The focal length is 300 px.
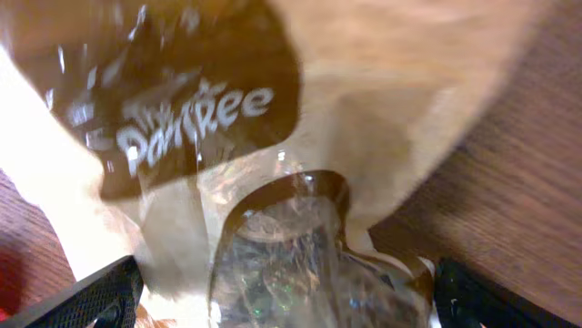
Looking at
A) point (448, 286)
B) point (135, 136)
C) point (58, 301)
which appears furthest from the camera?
point (135, 136)

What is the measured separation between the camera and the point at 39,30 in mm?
117

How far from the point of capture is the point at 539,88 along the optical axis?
0.401 ft

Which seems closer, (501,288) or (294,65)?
(501,288)

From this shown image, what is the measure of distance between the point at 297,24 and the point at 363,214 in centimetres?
8.2

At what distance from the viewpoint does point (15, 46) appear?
0.117 meters

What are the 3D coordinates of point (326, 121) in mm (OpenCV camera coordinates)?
(15, -17, 119)

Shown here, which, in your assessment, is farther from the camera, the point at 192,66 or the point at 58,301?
the point at 192,66

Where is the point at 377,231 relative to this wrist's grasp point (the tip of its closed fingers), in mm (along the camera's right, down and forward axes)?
(37, -6, 28)

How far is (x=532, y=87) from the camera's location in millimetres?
122

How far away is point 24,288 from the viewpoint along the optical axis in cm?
12.1

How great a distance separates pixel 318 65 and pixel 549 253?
0.126 m

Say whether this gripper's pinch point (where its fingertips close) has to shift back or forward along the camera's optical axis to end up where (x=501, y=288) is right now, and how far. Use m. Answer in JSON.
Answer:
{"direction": "back", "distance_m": 0.023}

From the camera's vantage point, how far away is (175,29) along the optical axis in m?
0.117

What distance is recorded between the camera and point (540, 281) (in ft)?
0.410

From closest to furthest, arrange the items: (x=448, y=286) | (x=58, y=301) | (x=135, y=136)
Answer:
(x=58, y=301)
(x=448, y=286)
(x=135, y=136)

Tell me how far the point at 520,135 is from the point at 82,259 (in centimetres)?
18.9

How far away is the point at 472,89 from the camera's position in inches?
4.79

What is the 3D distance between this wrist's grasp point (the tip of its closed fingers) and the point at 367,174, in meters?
0.052

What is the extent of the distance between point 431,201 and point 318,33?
0.083 metres

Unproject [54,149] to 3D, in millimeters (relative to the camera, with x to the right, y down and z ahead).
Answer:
(-95, -6, 119)

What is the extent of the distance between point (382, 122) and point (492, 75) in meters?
0.051

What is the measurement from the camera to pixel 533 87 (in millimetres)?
122

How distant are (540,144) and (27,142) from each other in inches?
8.33

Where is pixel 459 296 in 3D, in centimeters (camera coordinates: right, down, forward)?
(4.7, 3.7, 8.1)

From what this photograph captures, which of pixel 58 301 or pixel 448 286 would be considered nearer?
pixel 58 301

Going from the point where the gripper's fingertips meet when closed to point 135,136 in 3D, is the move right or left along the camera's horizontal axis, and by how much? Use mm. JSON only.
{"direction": "left", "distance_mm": 60}
